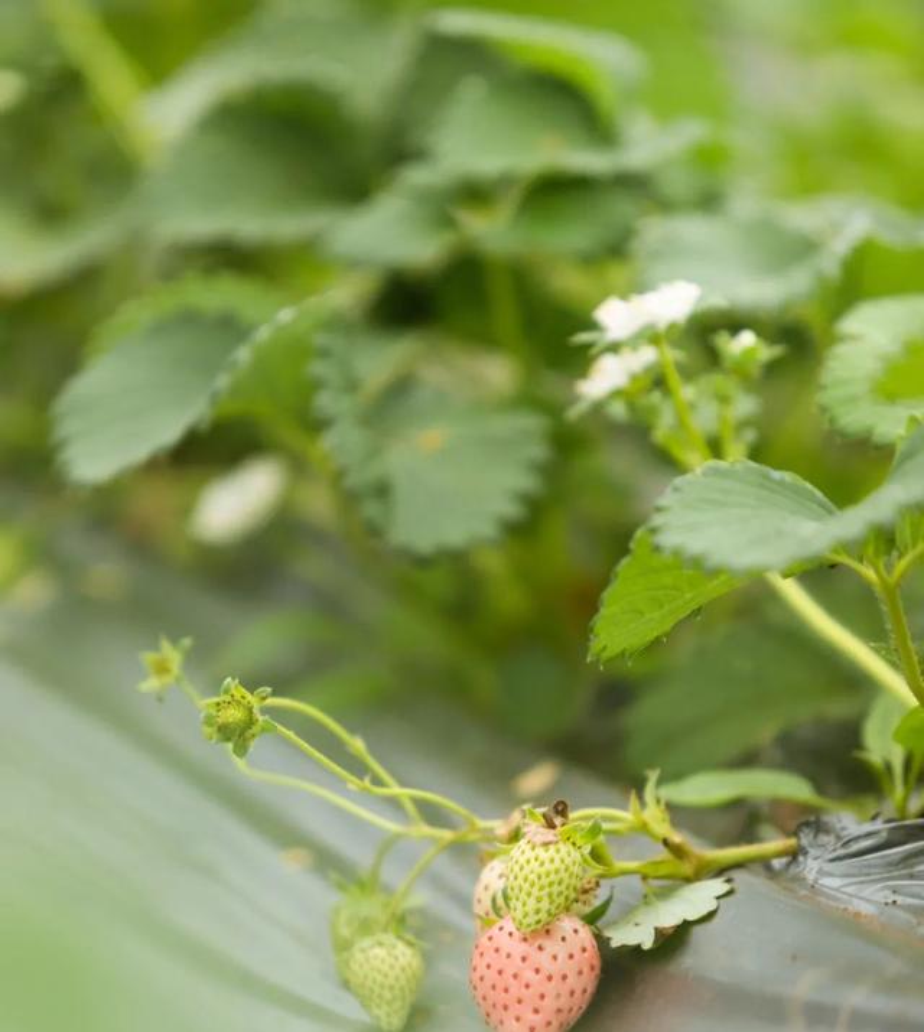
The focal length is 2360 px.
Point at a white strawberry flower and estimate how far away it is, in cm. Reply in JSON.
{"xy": [647, 311], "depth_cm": 55.8}
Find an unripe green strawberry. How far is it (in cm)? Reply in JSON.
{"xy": [542, 878], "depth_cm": 49.1}
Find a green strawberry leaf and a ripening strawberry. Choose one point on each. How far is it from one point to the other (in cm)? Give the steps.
Green strawberry leaf: pixel (155, 374), depth ≈ 67.7 cm
Ripening strawberry: pixel (495, 894), depth ≈ 51.5 cm
Offset across the image ≈ 15.6 cm
Depth offset = 67.7 − 51.5 = 16.2 cm
Distance = √(offset across the image² + depth offset²) = √(15.6² + 16.2²) = 22.5 cm
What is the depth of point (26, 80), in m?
0.903
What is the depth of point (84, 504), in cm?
87.7
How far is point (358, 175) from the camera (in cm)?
80.3
